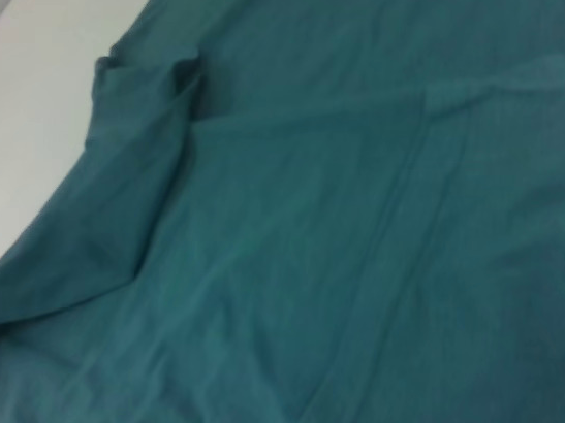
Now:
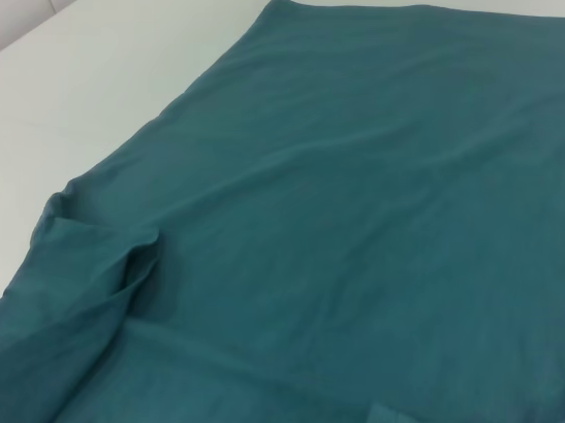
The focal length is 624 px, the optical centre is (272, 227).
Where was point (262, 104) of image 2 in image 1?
out of view
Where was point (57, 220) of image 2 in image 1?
[107, 72]
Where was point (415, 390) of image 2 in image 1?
[468, 63]
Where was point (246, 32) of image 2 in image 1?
out of view
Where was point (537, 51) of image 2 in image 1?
out of view
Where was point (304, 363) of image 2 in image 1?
[358, 90]
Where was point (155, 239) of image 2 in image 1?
[196, 56]
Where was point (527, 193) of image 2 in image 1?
out of view
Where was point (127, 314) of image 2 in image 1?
[191, 120]
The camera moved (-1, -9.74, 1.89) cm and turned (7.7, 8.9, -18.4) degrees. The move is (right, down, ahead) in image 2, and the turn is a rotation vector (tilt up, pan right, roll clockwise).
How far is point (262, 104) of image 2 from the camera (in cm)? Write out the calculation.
Same point in image 1: out of view, so can't triangulate
Estimated depth ≈ 58.4 cm
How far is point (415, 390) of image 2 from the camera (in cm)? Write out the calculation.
Same point in image 1: (468, 63)
Lens distortion: small
With the camera's turn undone = (468, 63) rotated by (-7.7, -8.9, 18.4) degrees = (390, 204)
Parallax in y = 204 − 390 = -186 px
Pixels from centre = 204 − 227 = -23 px
Depth = (focal length × move down − pixels from centre × move ahead) ÷ parallax = (624 × (-9.74) − (-23) × 1.89) ÷ (-186) = (-6077.76 − (-43.47)) ÷ (-186) = -6034.29 ÷ (-186) = 32.4 cm
